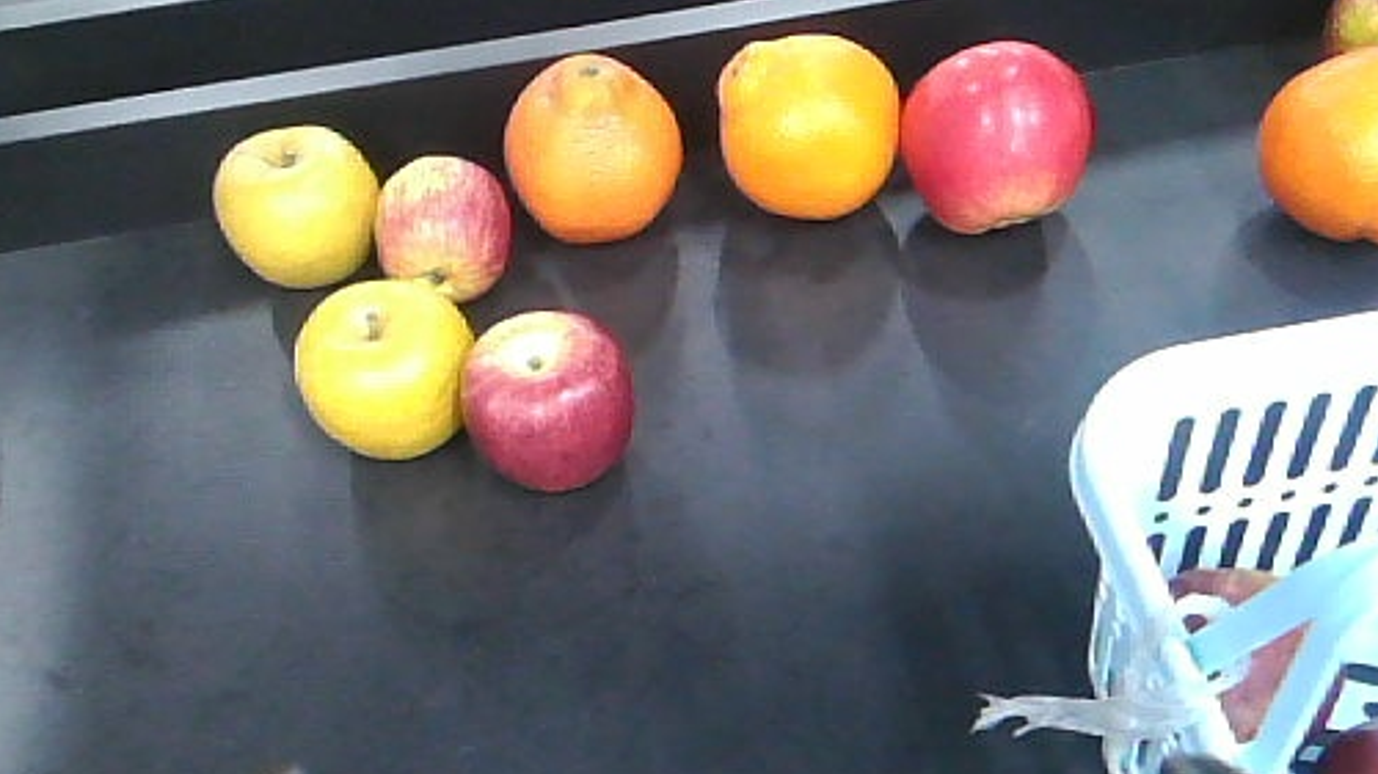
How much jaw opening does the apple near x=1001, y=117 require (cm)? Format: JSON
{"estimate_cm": 9.3}
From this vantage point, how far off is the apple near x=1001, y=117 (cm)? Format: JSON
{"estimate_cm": 65.3}
